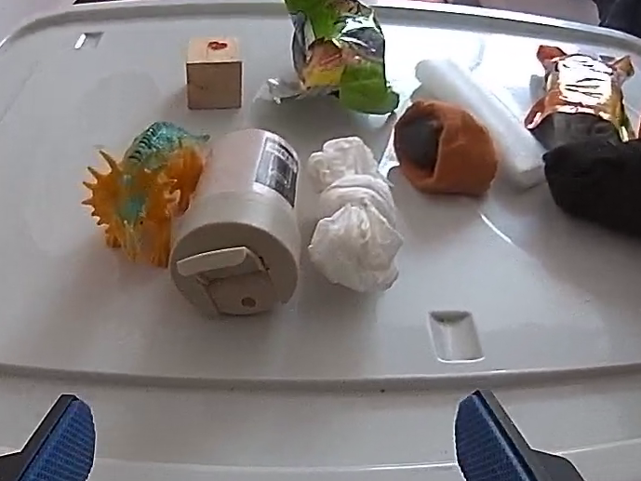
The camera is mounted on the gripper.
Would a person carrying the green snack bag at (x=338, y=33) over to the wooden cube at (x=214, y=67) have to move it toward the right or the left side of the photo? left
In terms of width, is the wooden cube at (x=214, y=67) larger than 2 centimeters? yes
